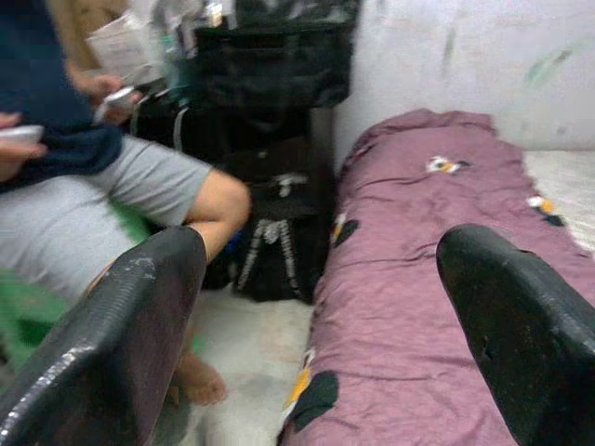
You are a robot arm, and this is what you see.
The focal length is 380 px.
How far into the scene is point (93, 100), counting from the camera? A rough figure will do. 33 inches
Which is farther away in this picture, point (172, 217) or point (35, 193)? Point (172, 217)
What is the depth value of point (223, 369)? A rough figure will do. 42 inches
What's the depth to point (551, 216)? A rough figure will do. 34 inches
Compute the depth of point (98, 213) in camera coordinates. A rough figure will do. 28 inches
